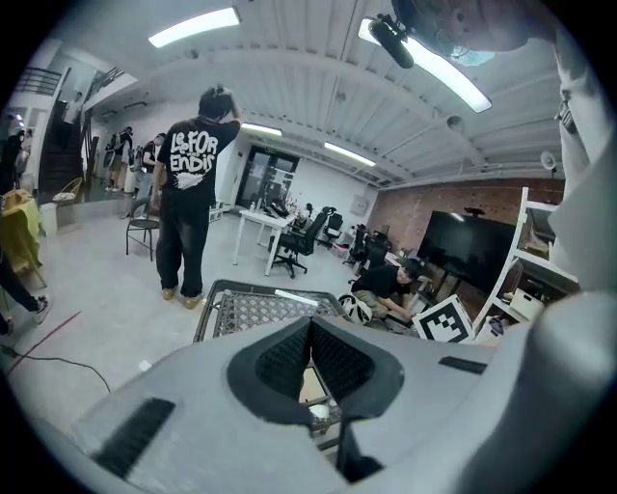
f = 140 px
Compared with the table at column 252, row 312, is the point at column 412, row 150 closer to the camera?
No
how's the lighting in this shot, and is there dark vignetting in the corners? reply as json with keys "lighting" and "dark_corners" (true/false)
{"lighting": "bright indoor ceiling lights", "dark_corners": true}
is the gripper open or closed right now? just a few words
fingertips look nearly closed
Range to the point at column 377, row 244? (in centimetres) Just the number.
213
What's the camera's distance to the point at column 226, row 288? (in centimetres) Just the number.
55
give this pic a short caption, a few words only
fisheye gripper view of a busy workspace
